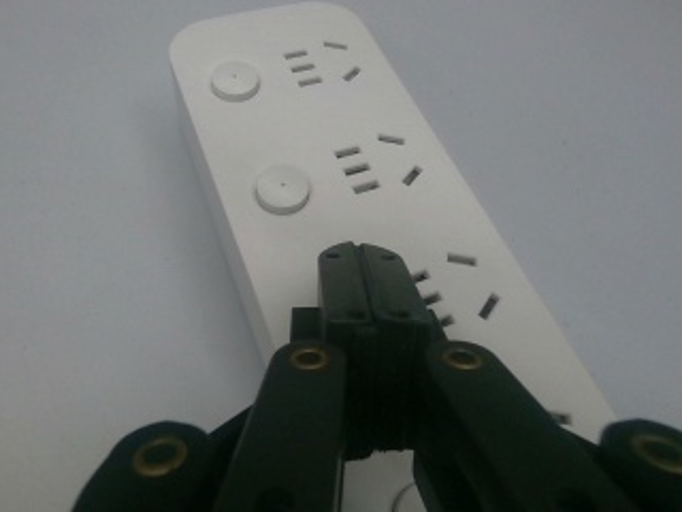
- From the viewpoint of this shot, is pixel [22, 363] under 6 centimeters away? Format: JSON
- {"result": false}
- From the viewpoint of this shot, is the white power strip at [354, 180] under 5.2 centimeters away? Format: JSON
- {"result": false}
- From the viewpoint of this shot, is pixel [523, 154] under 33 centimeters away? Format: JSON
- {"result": true}
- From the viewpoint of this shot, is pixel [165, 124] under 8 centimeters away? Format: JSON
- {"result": false}
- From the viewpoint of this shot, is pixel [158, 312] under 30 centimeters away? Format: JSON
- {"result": true}
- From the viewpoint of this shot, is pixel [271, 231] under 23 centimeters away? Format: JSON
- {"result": true}
